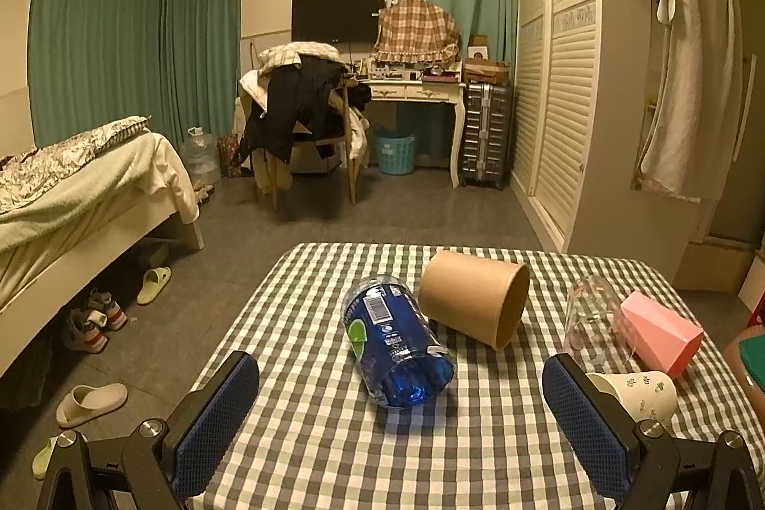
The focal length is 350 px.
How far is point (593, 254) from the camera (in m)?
1.216
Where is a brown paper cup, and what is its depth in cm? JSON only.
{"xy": [479, 297], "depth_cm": 29.5}
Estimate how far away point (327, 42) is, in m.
2.264
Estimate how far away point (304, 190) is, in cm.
224.4
